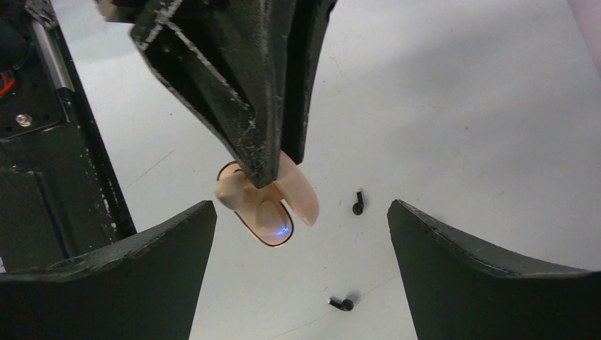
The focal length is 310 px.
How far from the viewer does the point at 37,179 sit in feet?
1.140

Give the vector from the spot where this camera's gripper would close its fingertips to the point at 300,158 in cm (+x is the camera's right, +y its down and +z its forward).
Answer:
(-0.1, -2.4, 1.4)

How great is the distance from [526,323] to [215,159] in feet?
1.172

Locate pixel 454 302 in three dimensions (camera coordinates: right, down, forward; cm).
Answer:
(4.3, 3.7, 8.5)

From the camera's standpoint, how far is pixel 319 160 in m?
0.397

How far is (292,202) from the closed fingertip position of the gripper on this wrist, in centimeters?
0.5

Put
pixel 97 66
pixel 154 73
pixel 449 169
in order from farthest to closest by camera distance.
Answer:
1. pixel 449 169
2. pixel 97 66
3. pixel 154 73

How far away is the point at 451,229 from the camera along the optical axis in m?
0.101

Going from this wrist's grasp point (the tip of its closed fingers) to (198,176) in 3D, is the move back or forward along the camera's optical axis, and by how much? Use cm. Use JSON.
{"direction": "forward", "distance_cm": 22.6}

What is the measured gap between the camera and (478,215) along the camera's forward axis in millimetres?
421

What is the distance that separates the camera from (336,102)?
16.02 inches

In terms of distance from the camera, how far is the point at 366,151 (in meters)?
0.407

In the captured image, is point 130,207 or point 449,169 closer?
point 130,207

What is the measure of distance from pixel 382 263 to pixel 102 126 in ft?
1.275

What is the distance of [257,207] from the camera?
159 millimetres

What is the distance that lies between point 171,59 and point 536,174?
506 millimetres

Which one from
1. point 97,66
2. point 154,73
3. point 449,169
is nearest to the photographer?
point 154,73

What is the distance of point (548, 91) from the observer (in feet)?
1.487

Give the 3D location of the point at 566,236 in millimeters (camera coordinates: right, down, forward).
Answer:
(382, 95, 437)

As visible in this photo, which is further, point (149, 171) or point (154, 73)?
point (149, 171)

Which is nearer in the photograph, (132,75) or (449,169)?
(132,75)

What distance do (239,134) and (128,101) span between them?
1.006 feet

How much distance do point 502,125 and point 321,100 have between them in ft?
0.883

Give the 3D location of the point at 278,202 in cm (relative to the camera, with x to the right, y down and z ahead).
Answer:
(-1.3, 1.6, 15.9)

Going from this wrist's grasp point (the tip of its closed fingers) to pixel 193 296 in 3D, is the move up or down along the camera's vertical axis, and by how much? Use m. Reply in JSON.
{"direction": "down", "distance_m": 0.032}

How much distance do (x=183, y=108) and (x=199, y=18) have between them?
0.282 meters

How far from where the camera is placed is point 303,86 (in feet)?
0.482
